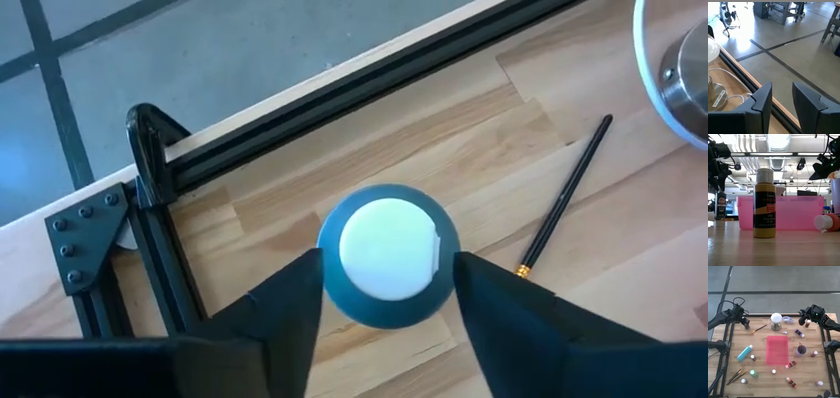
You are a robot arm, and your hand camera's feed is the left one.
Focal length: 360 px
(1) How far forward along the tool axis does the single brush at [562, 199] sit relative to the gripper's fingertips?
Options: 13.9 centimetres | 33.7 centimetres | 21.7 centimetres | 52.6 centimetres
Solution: 13.9 centimetres
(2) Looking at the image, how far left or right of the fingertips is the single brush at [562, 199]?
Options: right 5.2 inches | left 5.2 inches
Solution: right 5.2 inches
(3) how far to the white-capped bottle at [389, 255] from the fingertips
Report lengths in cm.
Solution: 1.1 centimetres
